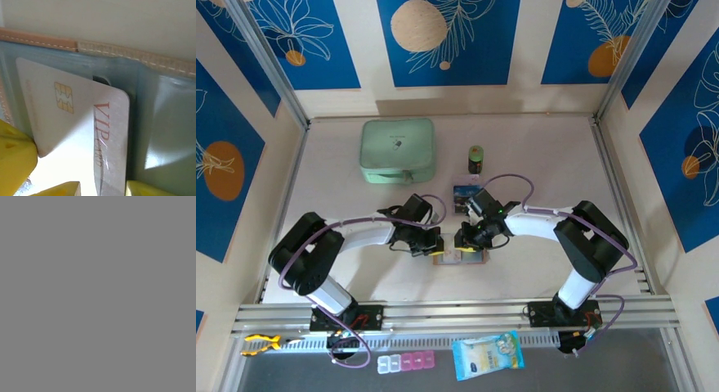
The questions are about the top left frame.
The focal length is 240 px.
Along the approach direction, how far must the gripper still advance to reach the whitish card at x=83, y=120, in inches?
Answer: 0.3 inches.
